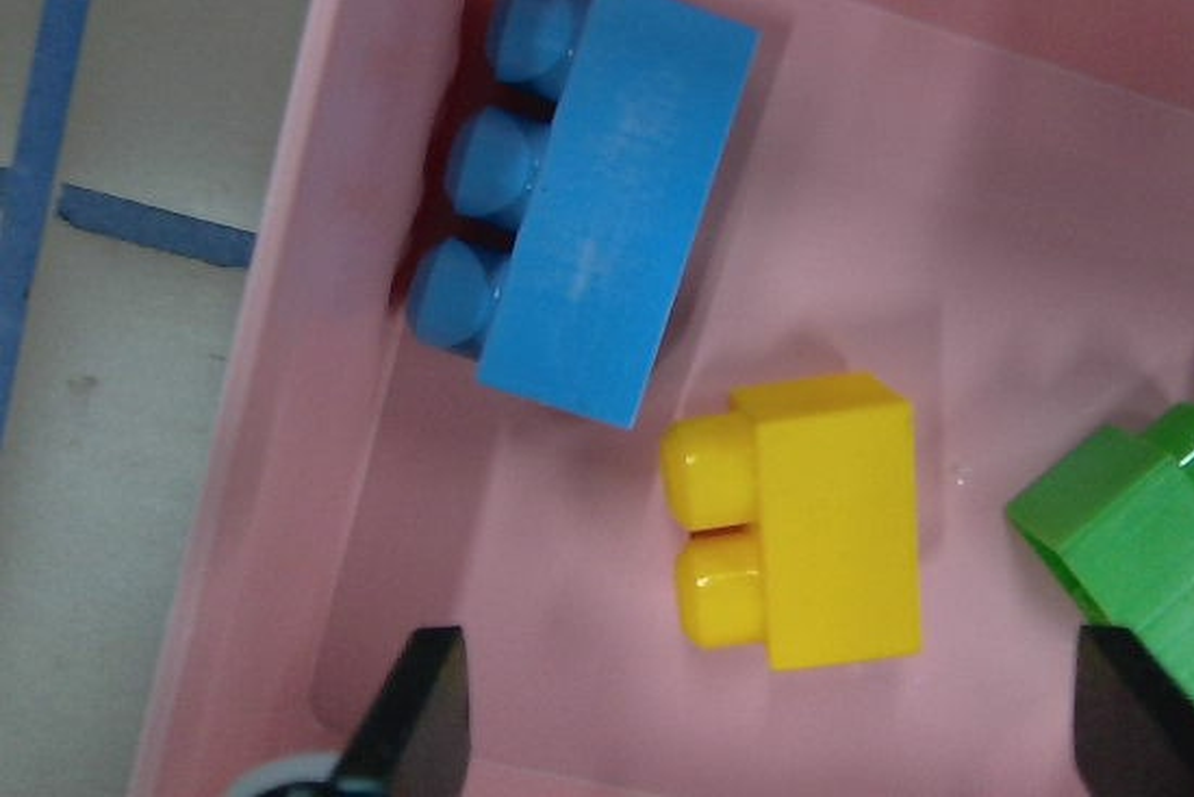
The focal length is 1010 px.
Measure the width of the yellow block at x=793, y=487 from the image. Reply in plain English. The true width of the yellow block at x=793, y=487 is 2.1 inches.
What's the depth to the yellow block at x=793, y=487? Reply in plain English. Along the camera's viewing axis, the yellow block at x=793, y=487 is 9.3 inches out.
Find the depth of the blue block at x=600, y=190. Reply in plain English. In this image, the depth of the blue block at x=600, y=190 is roughly 8.8 inches.
